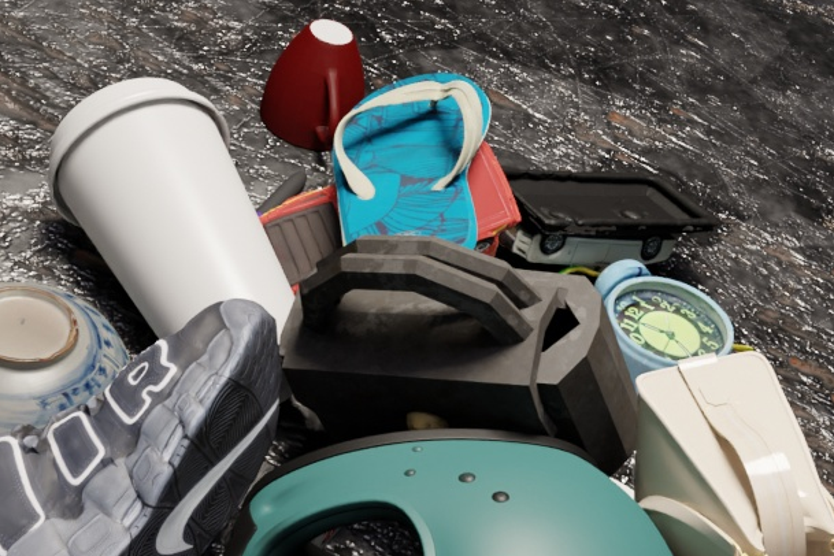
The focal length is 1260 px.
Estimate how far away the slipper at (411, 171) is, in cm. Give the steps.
Edges: (437, 72), (438, 239)
Actual size parallel to the image plane ~ 11.6 cm
Apparent size = sqrt((438 - 437)**2 + (239 - 72)**2) = 167 px
Depth = focal length * actual size / apparent size = 1260 * 11.6 / 167 = 87.5 cm
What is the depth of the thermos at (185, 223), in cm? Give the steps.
Edges: (73, 107), (283, 329)
Actual size parallel to the image plane ~ 20.6 cm
Apparent size = sqrt((283 - 73)**2 + (329 - 107)**2) = 306 px
Depth = focal length * actual size / apparent size = 1260 * 20.6 / 306 = 84.8 cm
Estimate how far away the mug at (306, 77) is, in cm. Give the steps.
Edges: (348, 28), (279, 138)
Actual size parallel to the image plane ~ 10.9 cm
Apparent size = sqrt((348 - 279)**2 + (138 - 28)**2) = 130 px
Depth = focal length * actual size / apparent size = 1260 * 10.9 / 130 = 105.6 cm
